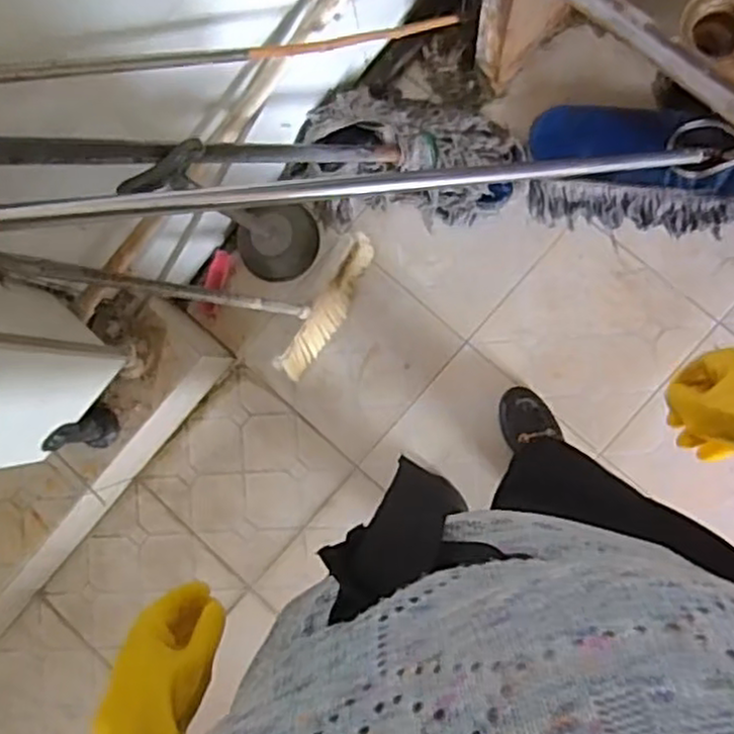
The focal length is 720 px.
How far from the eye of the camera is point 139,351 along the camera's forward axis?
1.20 meters

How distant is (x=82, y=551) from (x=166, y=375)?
53.0 centimetres

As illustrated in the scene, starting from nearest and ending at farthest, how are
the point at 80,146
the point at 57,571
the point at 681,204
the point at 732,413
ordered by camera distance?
the point at 732,413
the point at 80,146
the point at 681,204
the point at 57,571

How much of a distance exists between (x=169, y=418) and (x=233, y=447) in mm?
144

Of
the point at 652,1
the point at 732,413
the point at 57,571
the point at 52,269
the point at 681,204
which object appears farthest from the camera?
the point at 57,571

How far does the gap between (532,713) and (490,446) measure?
1180mm

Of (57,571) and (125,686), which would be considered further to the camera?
(57,571)

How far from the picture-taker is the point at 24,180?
0.87m

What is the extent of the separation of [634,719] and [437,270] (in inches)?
48.82

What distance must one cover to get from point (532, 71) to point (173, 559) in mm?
1213

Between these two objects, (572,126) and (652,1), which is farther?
(572,126)

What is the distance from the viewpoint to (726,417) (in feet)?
1.67

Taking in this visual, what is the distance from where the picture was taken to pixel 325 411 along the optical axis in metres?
1.42

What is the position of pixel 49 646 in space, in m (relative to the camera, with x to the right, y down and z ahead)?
(-0.706, 0.616, 1.558)

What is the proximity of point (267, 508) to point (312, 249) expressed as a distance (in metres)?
0.53

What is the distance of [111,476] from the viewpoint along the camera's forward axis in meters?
1.25

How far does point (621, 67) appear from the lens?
53.63 inches

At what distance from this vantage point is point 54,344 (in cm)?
97.5

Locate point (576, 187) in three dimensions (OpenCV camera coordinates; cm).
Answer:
(38.5, -33.4, 134.4)

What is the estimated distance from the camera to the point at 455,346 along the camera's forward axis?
54.57 inches

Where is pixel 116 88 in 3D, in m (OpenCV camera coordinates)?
(-0.322, -0.358, 0.895)

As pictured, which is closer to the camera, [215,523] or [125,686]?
[125,686]

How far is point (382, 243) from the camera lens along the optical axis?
55.30 inches
